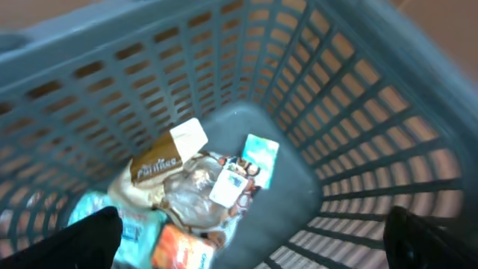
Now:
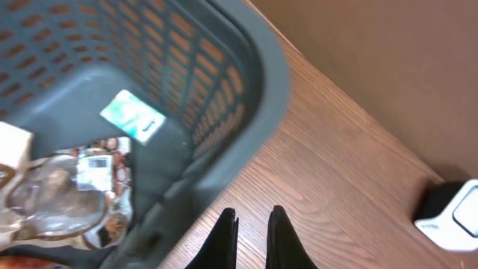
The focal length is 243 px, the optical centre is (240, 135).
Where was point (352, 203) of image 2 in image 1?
out of view
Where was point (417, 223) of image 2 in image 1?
out of view
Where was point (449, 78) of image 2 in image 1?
out of view
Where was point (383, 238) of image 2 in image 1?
out of view
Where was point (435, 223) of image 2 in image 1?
out of view
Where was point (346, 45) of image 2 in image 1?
out of view
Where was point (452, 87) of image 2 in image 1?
out of view
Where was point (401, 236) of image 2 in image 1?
out of view
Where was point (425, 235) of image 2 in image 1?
out of view
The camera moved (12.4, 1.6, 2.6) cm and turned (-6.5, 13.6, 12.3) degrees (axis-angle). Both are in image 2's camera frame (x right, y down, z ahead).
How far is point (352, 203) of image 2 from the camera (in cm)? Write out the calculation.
Same point in image 1: out of view, so can't triangulate
Estimated depth ≈ 47.9 cm
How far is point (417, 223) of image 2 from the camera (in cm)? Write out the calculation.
Same point in image 1: out of view, so can't triangulate
Estimated depth ≈ 49.2 cm
